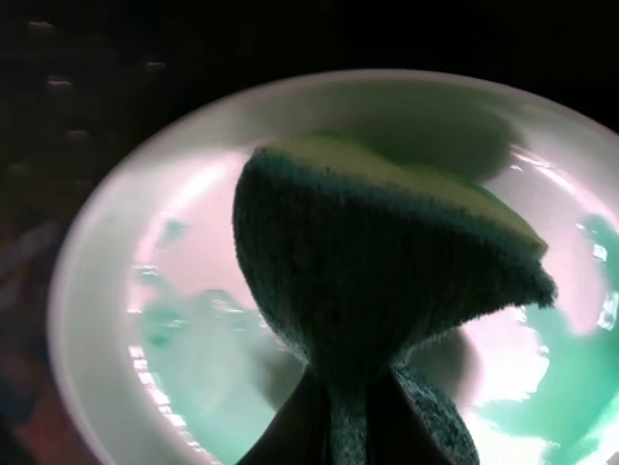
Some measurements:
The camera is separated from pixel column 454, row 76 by 3.6 inches.
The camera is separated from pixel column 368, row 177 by 3.0 inches.
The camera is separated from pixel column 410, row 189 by 3.1 inches.
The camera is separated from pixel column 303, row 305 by 3.1 inches.
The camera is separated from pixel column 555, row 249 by 4.3 inches.
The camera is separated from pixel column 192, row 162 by 4.4 inches.
